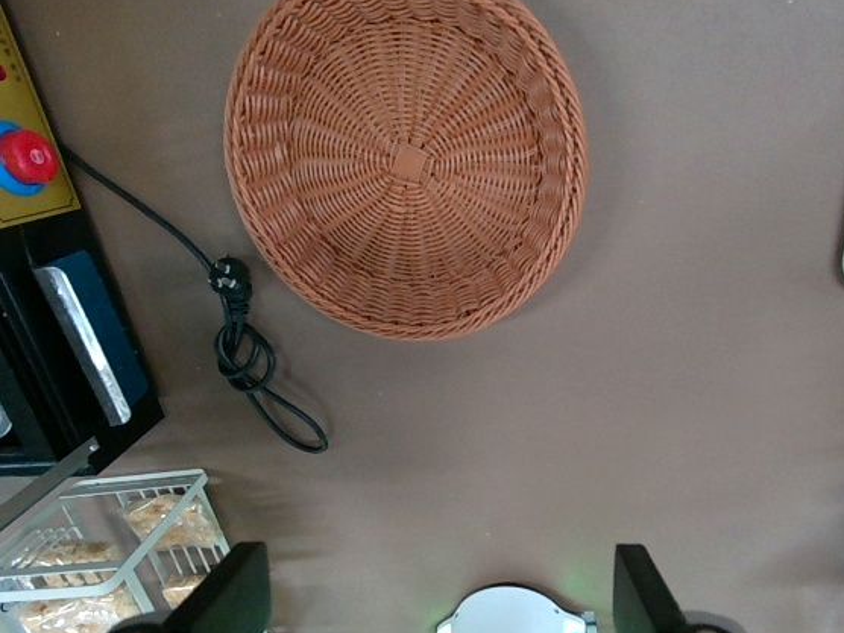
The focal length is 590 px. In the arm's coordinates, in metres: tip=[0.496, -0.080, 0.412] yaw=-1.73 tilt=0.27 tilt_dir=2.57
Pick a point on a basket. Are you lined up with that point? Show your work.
Basket: pixel (406, 140)
Spot straight below the gripper: (520, 250)
Gap right in the image ≈ -0.097 m
Gap up in the image ≈ 0.090 m
Image right, in the arm's axes = (cos(yaw), sin(yaw)) = (cos(-1.73), sin(-1.73)) = (-0.159, -0.987)
Image up, in the arm's axes = (-sin(yaw), cos(yaw)) = (0.987, -0.159)
Move = gap right × image right + gap up × image up = -0.097 × (-0.159, -0.987) + 0.090 × (0.987, -0.159) = (0.104, 0.081) m
Target = tip + move = (0.496, -0.080) + (0.104, 0.081) = (0.600, 0.001) m
Length of the move = √(0.104² + 0.081²) = 0.132 m
Lined up (within 0.02 m)? 0.132 ≥ 0.02, so no
